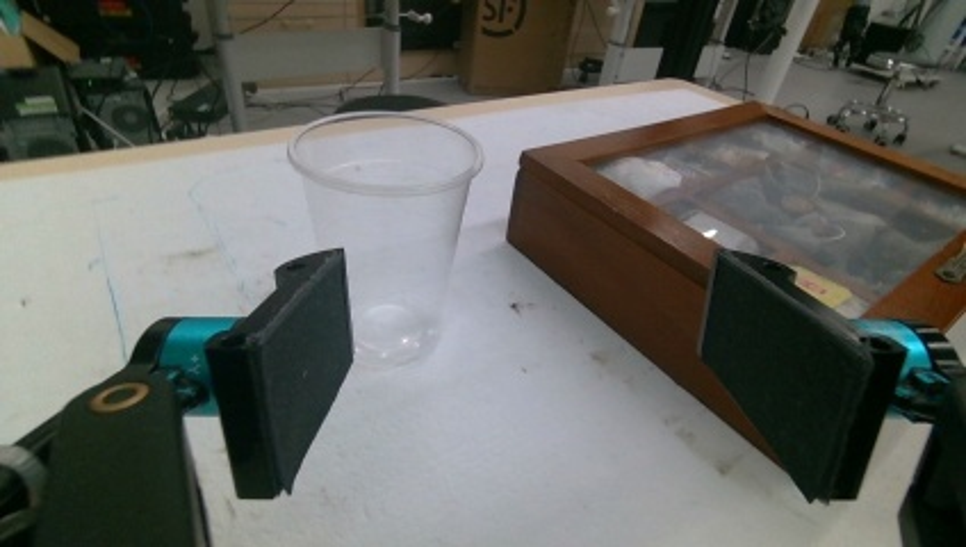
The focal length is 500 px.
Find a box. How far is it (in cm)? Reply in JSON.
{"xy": [513, 35], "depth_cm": 261.6}
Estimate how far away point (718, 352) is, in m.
0.098
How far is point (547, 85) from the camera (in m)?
2.859
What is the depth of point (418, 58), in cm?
276.6
